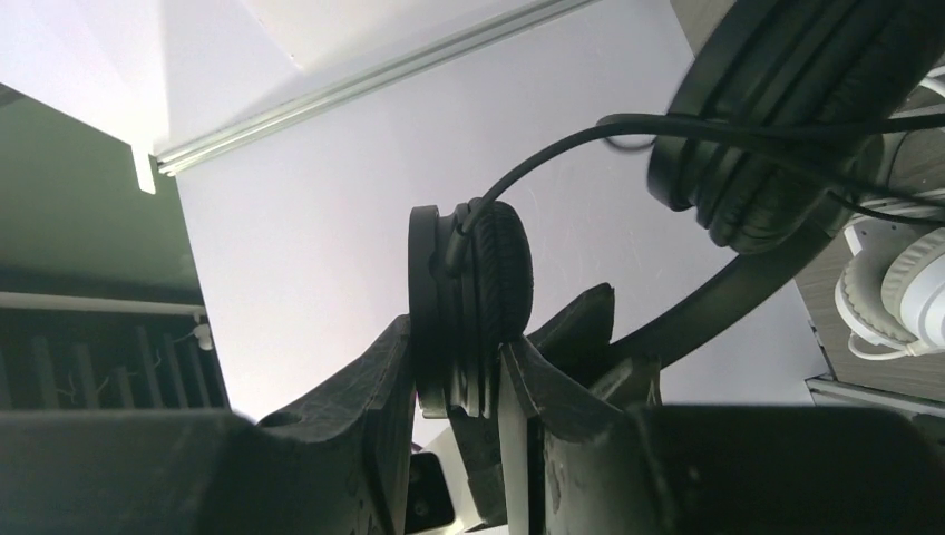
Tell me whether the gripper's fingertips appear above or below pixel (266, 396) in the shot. The gripper's fingertips appear above pixel (266, 396) in the shot.
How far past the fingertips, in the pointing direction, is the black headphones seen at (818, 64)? Estimated 7 centimetres.
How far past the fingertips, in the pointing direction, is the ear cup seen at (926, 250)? Estimated 15 centimetres.
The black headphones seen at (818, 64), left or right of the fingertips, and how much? Looks like 11 centimetres to the right.
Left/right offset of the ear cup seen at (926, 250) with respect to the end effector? Looks like 34 centimetres to the right.
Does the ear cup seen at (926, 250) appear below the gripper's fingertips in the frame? No.
